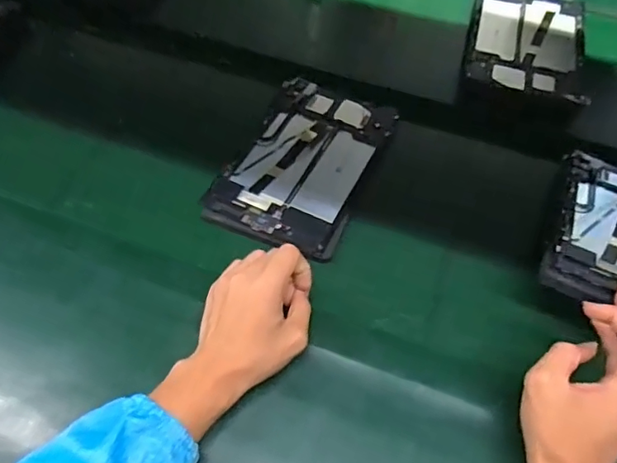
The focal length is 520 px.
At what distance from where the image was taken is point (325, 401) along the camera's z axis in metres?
0.456

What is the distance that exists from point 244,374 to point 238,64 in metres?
0.522

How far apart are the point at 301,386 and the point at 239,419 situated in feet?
0.204

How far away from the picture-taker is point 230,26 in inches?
38.69

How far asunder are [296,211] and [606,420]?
1.113 feet

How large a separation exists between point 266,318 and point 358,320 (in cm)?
11.8

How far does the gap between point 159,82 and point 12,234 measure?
0.977 ft

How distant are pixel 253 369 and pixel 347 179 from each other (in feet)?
0.869

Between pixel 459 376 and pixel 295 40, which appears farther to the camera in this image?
pixel 295 40

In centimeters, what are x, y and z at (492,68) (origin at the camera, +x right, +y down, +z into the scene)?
(24.2, -21.5, 70.6)

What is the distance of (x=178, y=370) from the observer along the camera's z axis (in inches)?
16.92

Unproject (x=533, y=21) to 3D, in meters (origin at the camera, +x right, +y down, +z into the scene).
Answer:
(0.322, -0.301, 0.771)

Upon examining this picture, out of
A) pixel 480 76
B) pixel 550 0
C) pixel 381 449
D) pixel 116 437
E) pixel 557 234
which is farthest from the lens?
pixel 550 0

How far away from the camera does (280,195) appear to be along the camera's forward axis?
0.582 metres

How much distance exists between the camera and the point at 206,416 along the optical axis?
1.363 feet

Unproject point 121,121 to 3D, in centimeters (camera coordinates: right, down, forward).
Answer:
(-27.0, -15.9, 73.8)

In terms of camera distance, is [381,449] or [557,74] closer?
[381,449]

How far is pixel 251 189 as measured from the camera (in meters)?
0.583

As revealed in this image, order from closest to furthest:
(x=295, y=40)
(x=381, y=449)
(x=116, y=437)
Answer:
(x=116, y=437) → (x=381, y=449) → (x=295, y=40)

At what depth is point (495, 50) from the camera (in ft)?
2.395

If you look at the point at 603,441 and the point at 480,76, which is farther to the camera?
the point at 480,76

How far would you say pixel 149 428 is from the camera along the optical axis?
37.9 centimetres

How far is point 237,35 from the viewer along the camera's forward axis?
100.1 cm
